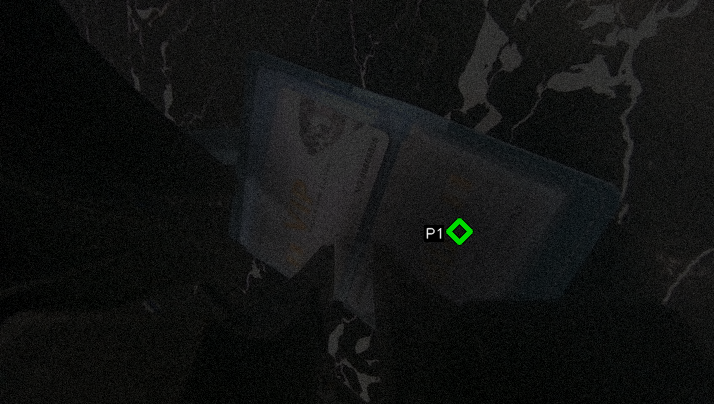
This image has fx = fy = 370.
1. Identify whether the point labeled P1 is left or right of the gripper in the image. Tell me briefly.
Confirmed: right.
